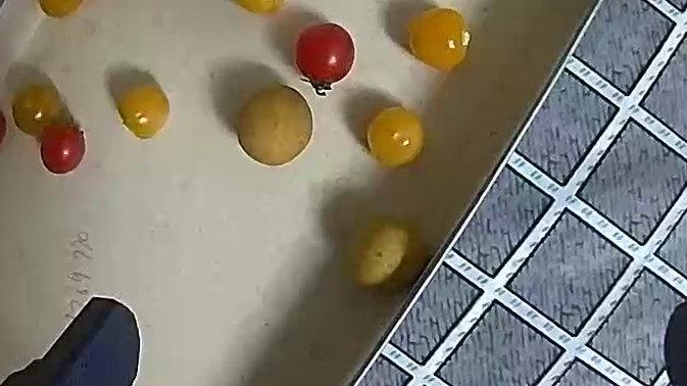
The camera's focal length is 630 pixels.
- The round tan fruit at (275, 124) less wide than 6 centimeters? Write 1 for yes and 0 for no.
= 1
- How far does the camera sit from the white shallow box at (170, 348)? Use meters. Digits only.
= 0.225
